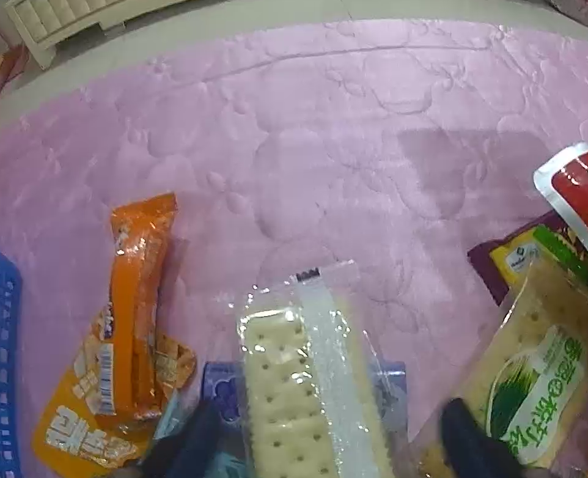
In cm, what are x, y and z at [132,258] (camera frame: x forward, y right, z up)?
(15.0, -6.9, -0.6)

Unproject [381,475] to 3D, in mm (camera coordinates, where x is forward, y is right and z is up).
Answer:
(89, 24, -67)

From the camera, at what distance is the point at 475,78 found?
0.219 meters

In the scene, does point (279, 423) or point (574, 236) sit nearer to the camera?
point (279, 423)

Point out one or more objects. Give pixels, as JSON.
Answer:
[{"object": "clear cracker pack", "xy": [304, 423]}]

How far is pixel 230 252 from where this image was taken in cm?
17.5

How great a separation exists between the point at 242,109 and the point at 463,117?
13.3cm

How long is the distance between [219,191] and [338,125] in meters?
0.075

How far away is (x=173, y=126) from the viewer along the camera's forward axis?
0.222m

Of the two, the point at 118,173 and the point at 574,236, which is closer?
the point at 574,236

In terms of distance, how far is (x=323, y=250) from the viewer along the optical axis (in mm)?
170

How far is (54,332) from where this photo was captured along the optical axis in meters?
0.167

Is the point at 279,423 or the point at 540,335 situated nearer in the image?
the point at 279,423

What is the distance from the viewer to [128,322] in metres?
0.137

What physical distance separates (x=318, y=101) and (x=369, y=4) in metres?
1.098

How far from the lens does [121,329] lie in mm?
135

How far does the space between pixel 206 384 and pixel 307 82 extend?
0.186 meters

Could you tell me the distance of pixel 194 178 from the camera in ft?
0.652
